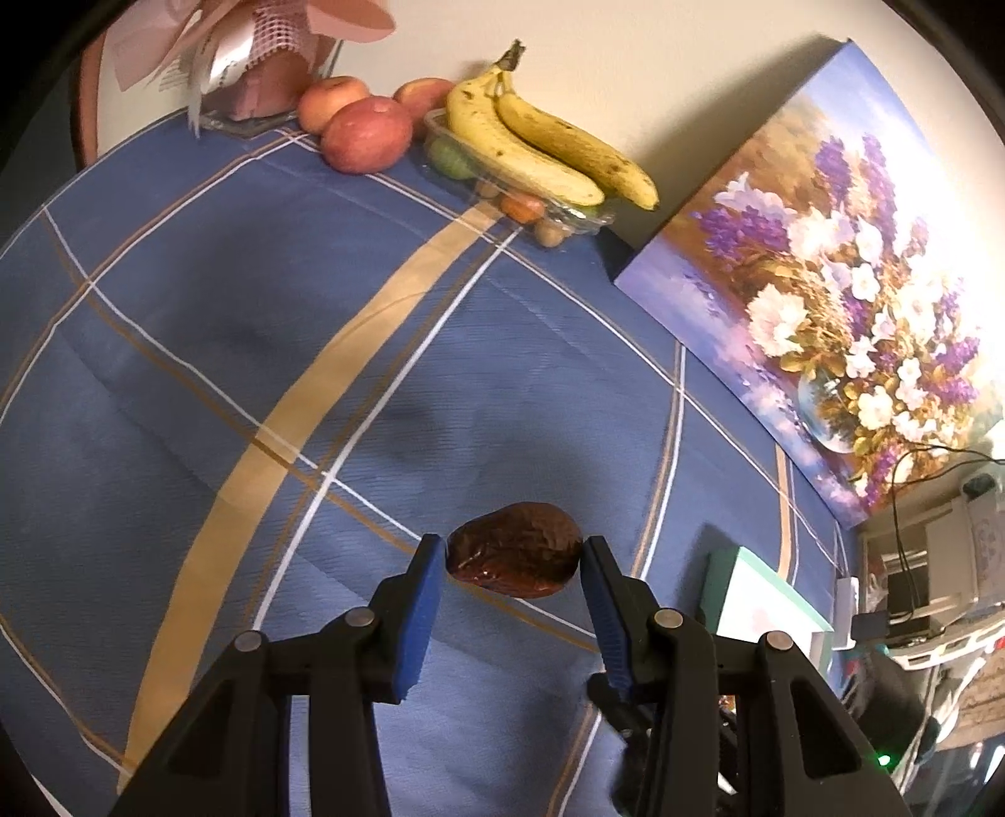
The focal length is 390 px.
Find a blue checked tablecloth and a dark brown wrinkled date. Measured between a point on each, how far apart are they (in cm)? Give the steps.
Blue checked tablecloth: pixel (250, 327), depth ≈ 17.6 cm
Dark brown wrinkled date: pixel (514, 559), depth ≈ 10.8 cm
Offset in the image plane ≈ 17.7 cm
Depth offset = 17.6 - 10.8 = 6.8 cm
Straight-line distance = sqrt(offset in the image plane^2 + depth offset^2) = sqrt(17.7^2 + 6.8^2) = 19.0 cm
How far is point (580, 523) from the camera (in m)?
0.231
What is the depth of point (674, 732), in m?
0.042
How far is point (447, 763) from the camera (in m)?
0.146
